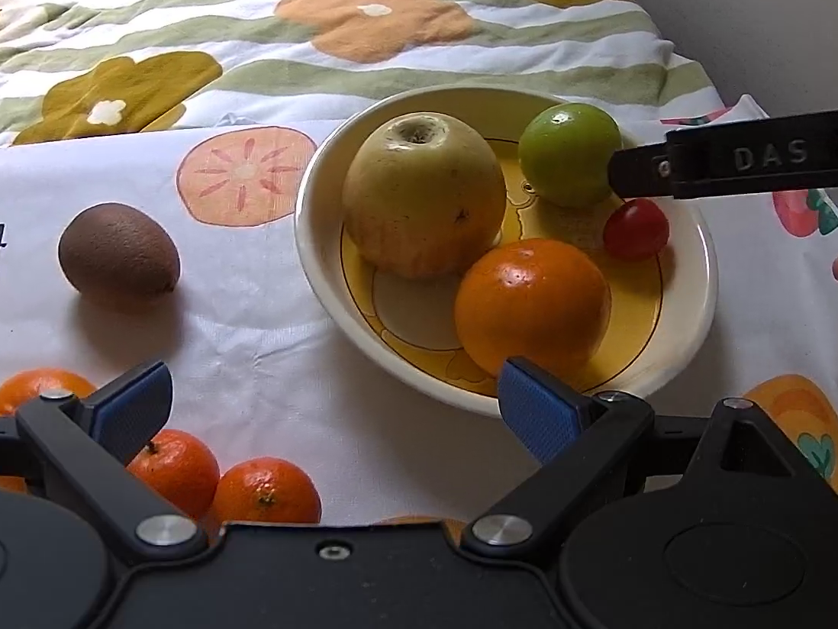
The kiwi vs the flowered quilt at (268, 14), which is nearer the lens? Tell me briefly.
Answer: Closer: the kiwi
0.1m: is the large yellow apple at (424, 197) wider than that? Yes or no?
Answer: No
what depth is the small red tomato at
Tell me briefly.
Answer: Depth: 0.246m.
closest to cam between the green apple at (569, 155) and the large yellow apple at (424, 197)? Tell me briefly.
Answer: The large yellow apple, by the look of it.
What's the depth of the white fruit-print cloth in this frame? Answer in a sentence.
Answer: I'd estimate 0.246m.
